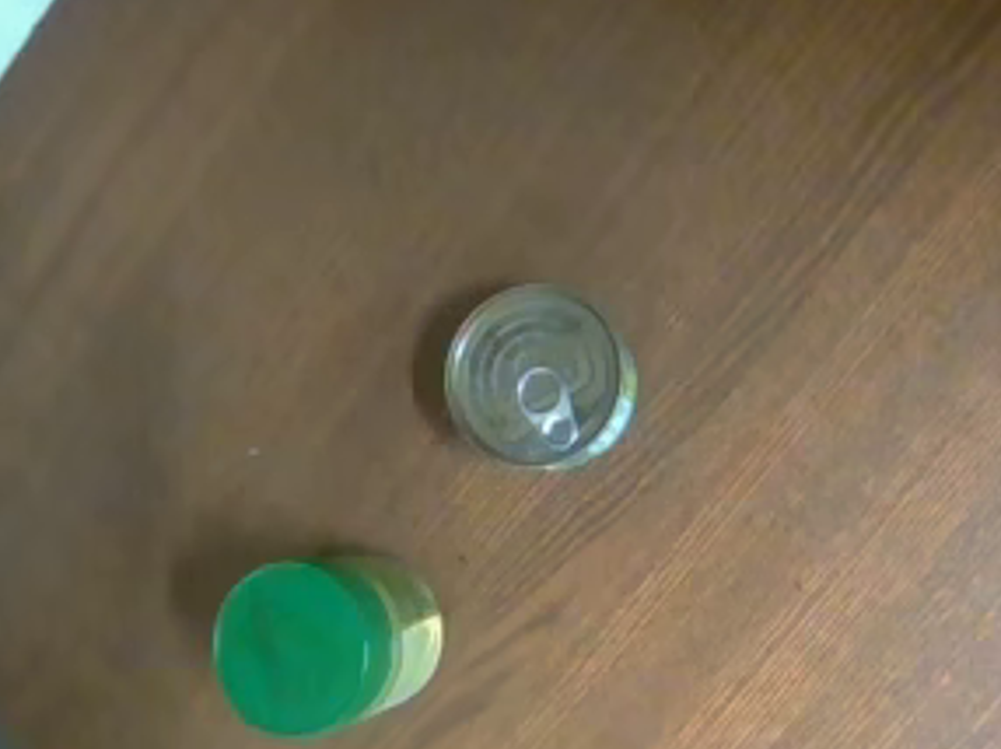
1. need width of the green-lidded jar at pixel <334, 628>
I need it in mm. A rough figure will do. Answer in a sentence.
The real width of the green-lidded jar at pixel <334, 628> is roughly 62 mm.
